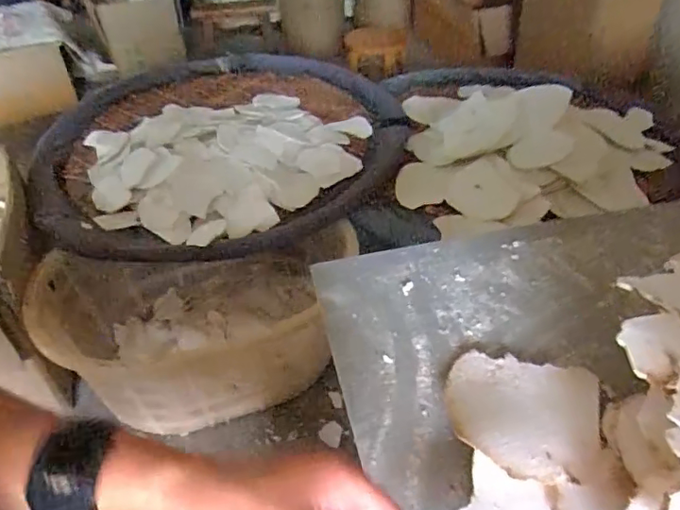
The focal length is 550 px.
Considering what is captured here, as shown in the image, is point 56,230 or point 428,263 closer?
point 428,263

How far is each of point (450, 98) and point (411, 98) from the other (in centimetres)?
11.0

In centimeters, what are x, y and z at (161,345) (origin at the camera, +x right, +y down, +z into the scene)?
(-38.7, 19.5, 118.4)

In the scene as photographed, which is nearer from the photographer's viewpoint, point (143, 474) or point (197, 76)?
point (143, 474)

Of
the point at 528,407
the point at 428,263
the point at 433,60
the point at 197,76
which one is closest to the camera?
the point at 528,407

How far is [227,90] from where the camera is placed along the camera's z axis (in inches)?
70.04

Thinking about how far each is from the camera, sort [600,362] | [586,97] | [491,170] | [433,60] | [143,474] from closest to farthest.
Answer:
[143,474]
[600,362]
[491,170]
[586,97]
[433,60]

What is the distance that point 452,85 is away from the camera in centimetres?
151.5

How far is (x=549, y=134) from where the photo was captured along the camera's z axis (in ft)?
3.551

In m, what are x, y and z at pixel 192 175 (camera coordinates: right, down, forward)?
(-0.319, -0.172, 1.178)

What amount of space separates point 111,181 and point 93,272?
0.272 metres

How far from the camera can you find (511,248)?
0.574 metres

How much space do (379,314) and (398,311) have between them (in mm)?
19

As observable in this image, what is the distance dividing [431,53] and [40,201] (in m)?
1.595

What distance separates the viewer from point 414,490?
0.395 m

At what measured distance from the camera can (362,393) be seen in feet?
1.504

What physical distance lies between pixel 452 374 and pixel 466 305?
0.087m

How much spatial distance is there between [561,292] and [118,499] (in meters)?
0.425

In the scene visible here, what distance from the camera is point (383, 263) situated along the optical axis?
577 mm

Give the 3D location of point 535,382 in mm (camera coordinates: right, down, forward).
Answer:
(157, 102, 439)

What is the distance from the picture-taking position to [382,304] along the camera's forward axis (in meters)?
0.532

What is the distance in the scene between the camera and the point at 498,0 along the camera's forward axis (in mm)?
1953

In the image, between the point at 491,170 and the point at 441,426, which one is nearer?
the point at 441,426
